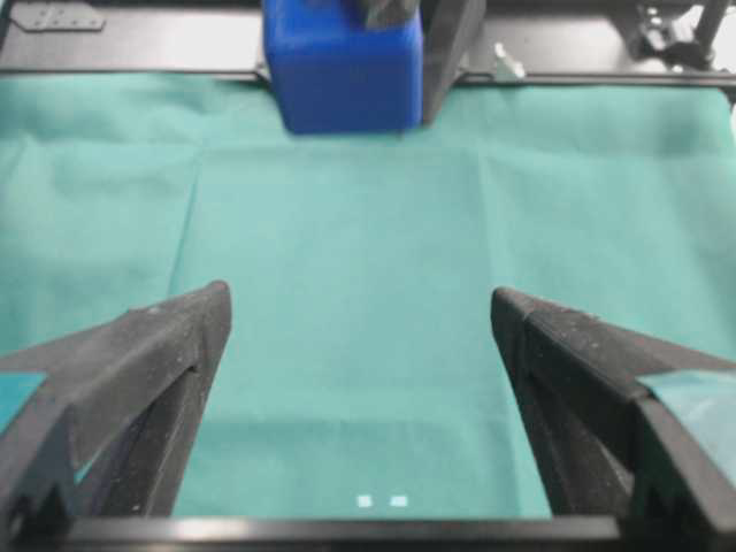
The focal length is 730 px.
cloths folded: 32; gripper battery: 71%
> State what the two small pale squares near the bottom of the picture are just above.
They are just above a dark horizontal bar along the bottom edge.
> What depth would a depth sensor at the camera report for the spot at pixel (430,367)? Don't use digits.
Four hundred ninety-two millimetres
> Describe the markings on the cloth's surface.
The cloth has straight fold creases running across and down it.
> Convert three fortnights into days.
Three fortnights are 42 days.
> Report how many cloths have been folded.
32 cloths
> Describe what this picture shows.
A wrist-camera view shows two dark gripper fingers over a creased teal cloth, with a blue box-like object at the top and metal framing behind it.
